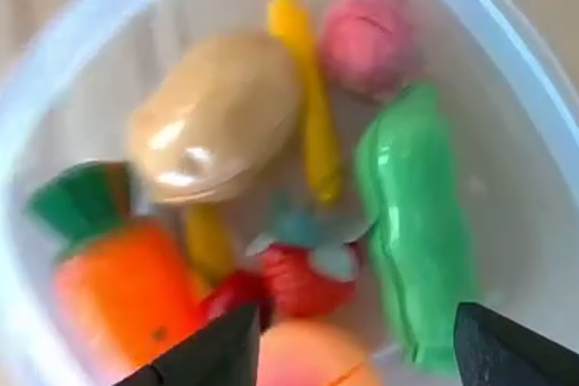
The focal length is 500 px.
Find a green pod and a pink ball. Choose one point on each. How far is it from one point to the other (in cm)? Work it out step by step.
Green pod: at (405, 161), depth ≈ 13.8 cm
Pink ball: at (368, 51), depth ≈ 14.5 cm
Difference across the image ≈ 3.5 cm
Depth difference = 14.5 - 13.8 = 0.7 cm
Distance = sqrt(difference across the image^2 + depth difference^2) = sqrt(3.5^2 + 0.7^2) = 3.6 cm
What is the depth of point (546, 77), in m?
0.158
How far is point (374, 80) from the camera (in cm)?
15.0
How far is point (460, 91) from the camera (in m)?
0.164
